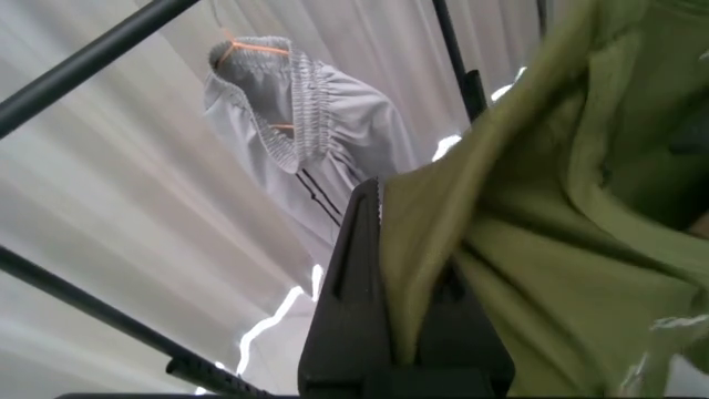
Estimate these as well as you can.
> Camera distance of the point at (134, 136)?
a: 101.1 cm
b: 208.6 cm
a
> What's the distance between the point at (290, 299) and the point at (218, 216)?
a: 106.7 cm
b: 52.1 cm
b
> Quick one: depth of the point at (218, 216)?
a: 68.8 cm
b: 223.0 cm
c: 123.9 cm
c
> distance camera the point at (150, 126)
a: 64.4 cm
b: 25.5 cm
c: 40.5 cm
d: 102.4 cm
d
> The point at (408, 144) or the point at (237, 210): which one is farther away from the camera?
a: the point at (237, 210)
b: the point at (408, 144)
a
> The point at (290, 299) is how far from the camera?
a: 154.5 cm
b: 302.5 cm
c: 592.0 cm
a
> Give the depth of the point at (307, 198) relative to the camera.
a: 94.7 cm
b: 63.5 cm
b
